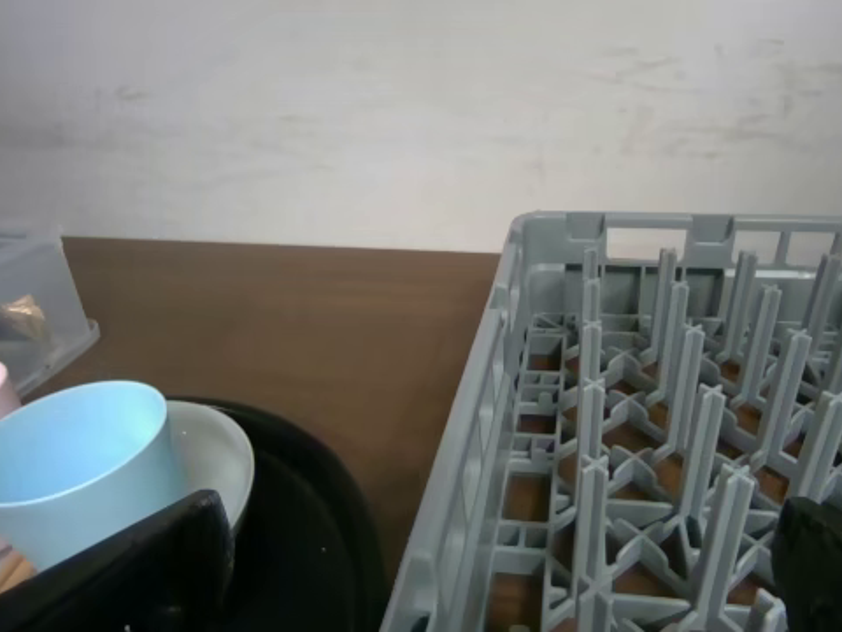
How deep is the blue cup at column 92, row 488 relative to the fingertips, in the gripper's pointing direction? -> 9.4 cm
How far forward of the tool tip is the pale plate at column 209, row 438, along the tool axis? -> 22.1 cm
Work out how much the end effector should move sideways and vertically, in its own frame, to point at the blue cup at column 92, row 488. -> Left: 15.5 cm; down: 7.8 cm
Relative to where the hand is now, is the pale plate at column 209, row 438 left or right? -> Left
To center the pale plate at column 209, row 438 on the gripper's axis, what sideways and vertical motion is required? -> Left: 18.5 cm; down: 14.9 cm
